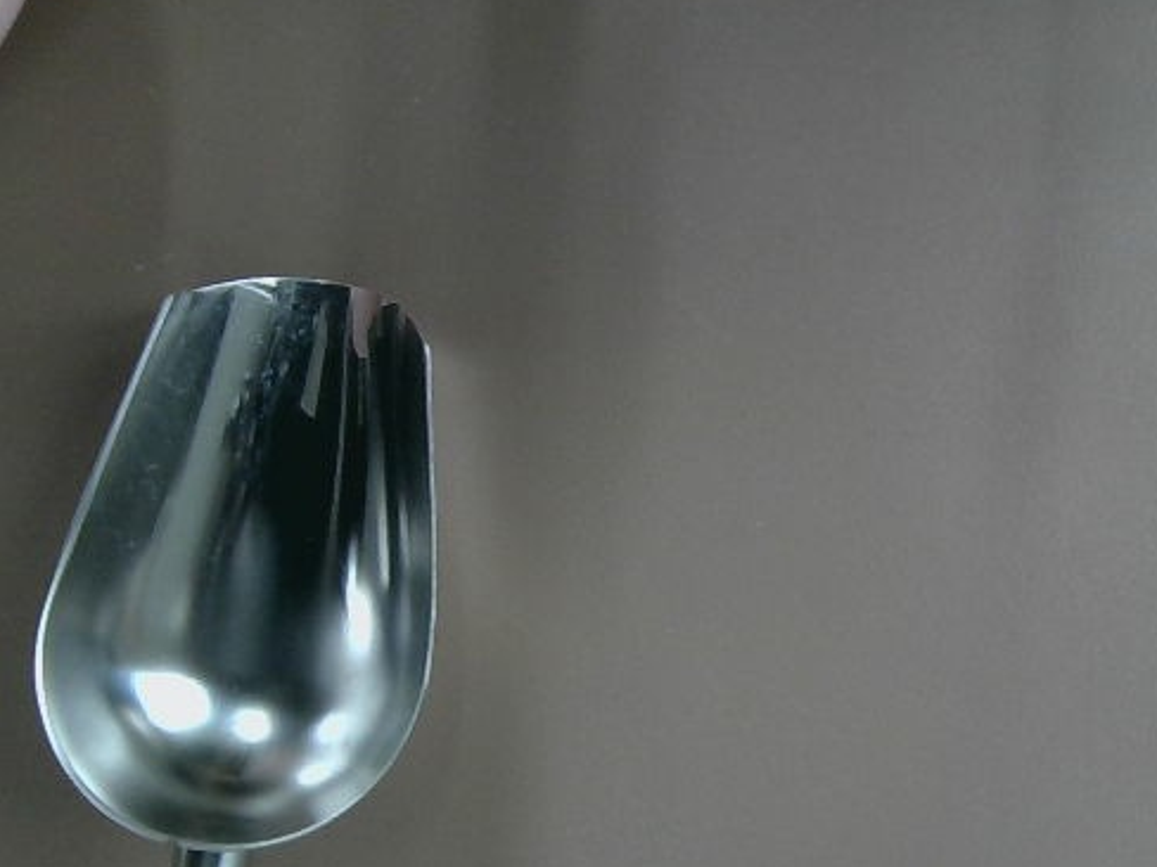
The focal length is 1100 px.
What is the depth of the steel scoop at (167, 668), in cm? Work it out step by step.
Physical size ~ 9.5 cm
Endpoints: (40, 626), (398, 745)
Size in the image = sqrt((398 - 40)**2 + (745 - 626)**2) = 377 px
Depth = focal length * physical size / size in the image = 1100 * 9.5 / 377 = 27.7 cm
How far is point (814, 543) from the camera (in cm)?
31.6
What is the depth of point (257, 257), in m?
0.304
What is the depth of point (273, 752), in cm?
28.2
